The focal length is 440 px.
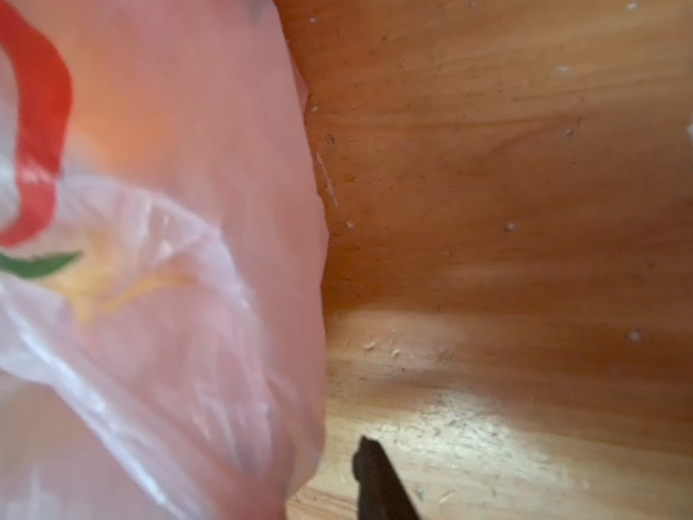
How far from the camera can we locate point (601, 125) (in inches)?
4.79

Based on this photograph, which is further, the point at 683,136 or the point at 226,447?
the point at 683,136

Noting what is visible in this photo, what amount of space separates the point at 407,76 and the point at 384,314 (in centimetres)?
7.6

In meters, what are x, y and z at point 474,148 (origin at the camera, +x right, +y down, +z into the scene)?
(0.039, -0.033, 0.136)

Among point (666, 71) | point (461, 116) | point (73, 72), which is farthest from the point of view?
point (461, 116)

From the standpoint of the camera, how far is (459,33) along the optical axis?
13.4 cm

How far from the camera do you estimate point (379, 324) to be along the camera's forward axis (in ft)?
0.51

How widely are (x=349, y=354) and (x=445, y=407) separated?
1.42 inches

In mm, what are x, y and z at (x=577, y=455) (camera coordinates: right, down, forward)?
(64, 50, 133)

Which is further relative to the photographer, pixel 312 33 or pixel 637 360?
pixel 312 33

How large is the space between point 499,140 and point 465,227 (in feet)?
0.09

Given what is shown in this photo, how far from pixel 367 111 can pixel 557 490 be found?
0.12m

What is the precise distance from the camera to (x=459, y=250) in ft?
0.46

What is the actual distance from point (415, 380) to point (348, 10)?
0.403 feet

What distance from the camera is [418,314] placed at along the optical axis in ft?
0.49

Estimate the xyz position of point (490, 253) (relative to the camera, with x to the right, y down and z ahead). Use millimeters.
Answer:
(43, -2, 138)

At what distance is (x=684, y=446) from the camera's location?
0.12 m

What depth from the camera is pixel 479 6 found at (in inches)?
5.16

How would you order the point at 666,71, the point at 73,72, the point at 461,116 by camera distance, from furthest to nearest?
1. the point at 461,116
2. the point at 666,71
3. the point at 73,72

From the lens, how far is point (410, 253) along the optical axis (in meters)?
0.15

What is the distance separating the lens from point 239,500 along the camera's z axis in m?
0.08

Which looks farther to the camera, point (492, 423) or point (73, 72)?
point (492, 423)

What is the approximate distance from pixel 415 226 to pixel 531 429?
0.214 feet
